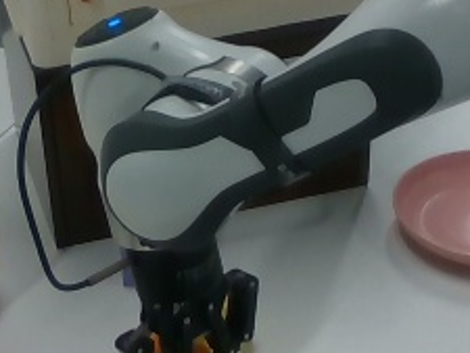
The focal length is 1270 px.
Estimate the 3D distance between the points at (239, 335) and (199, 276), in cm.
10.6
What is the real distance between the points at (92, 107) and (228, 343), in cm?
26.2
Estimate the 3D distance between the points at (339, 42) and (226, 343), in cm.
39.9
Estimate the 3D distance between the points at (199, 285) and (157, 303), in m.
0.038
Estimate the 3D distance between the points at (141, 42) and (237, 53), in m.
0.070
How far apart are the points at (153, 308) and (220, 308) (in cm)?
6.2
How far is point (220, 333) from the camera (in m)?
1.066
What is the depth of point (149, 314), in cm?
103.7
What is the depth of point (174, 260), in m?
0.998
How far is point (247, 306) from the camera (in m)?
1.082
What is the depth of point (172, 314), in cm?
103.9
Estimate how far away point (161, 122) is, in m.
0.837
